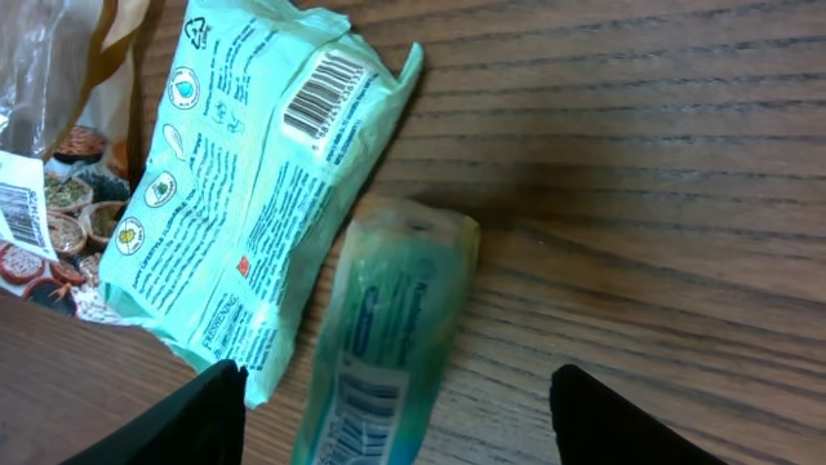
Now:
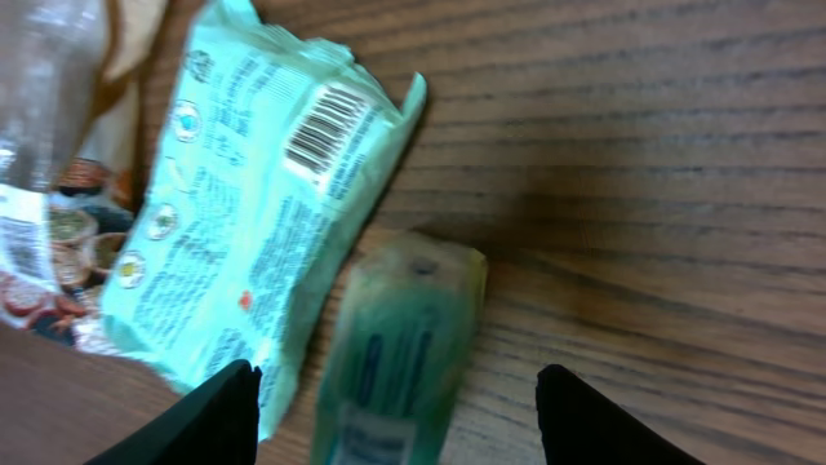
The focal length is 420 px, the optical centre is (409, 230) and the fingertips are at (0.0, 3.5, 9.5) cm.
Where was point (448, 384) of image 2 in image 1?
[441, 335]
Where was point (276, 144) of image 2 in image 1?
[275, 109]
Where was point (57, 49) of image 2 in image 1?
[52, 14]
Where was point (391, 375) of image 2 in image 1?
[386, 325]
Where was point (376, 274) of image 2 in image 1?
[373, 228]
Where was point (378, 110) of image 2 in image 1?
[375, 76]
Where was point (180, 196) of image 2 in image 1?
[177, 164]
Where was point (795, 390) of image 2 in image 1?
[770, 350]
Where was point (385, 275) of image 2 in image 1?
[382, 229]
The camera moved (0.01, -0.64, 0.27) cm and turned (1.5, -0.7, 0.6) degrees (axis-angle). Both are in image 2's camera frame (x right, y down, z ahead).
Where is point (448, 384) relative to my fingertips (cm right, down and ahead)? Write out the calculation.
In image 1: (441, 335)
Lens distortion: small
Without the rotation = (441, 335) rotated by (-1.5, 0.7, -0.6) degrees = (448, 347)
Parallax in y = 347 - 384 = -37 px
Pixels from centre = 347 - 230 = 117 px
Depth = (focal length * move down - pixels from centre * move ahead) / parallax = (420 * (-0.64) - 117 * 0.27) / (-37) = (-268.8 - 31.59) / (-37) = -300.39 / (-37) = 8.1 cm
Right of the camera = (x - centre x) * depth / focal length = (448 - 409) * 8.1 / 420 = 0.8 cm
Down from the camera = (y - centre y) * depth / focal length = (384 - 230) * 8.1 / 420 = 3.0 cm
From the fingertips = (right, down, depth) - fingertips = (0.8, 3.0, 8.1) - (0.0, 3.5, 9.5) = (0.8, -0.5, -1.4) cm
Between the fingers? maybe
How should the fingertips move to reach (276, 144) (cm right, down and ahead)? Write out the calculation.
In image 1: (275, 109)
Lens distortion: small
Without the rotation = (275, 109) rotated by (-1.5, 0.7, -0.6) degrees = (280, 123)
Parallax in y = 123 - 144 = -21 px
Pixels from centre = 123 - 230 = -107 px
Depth = (focal length * move down - pixels from centre * move ahead) / parallax = (420 * (-0.64) - (-107) * 0.27) / (-21) = (-268.8 - (-28.89)) / (-21) = -239.91 / (-21) = 11.4 cm
Right of the camera = (x - centre x) * depth / focal length = (276 - 409) * 11.4 / 420 = -3.6 cm
Down from the camera = (y - centre y) * depth / focal length = (144 - 230) * 11.4 / 420 = -2.3 cm
From the fingertips = (right, down, depth) - fingertips = (-3.6, -2.3, 11.4) - (0.0, 3.5, 9.5) = (-3.6, -5.8, 1.9) cm
Between the fingers? no
